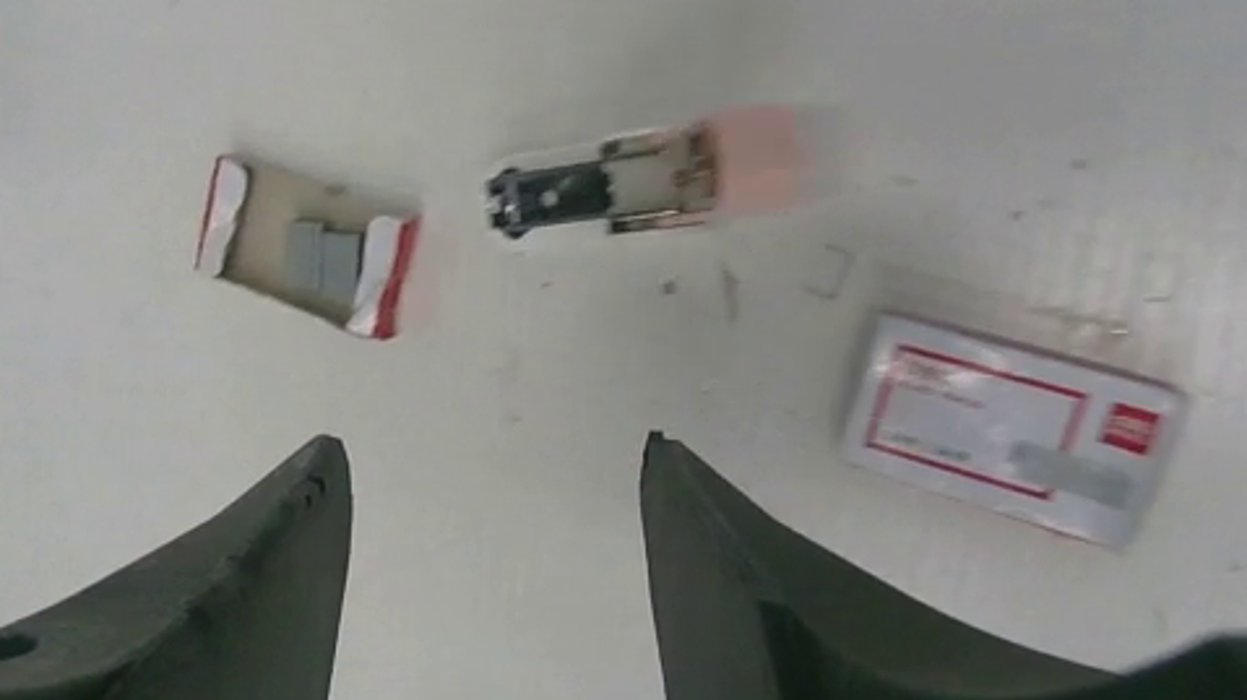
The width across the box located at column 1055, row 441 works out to 3.9 cm.
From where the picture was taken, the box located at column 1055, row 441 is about 23.0 cm away.
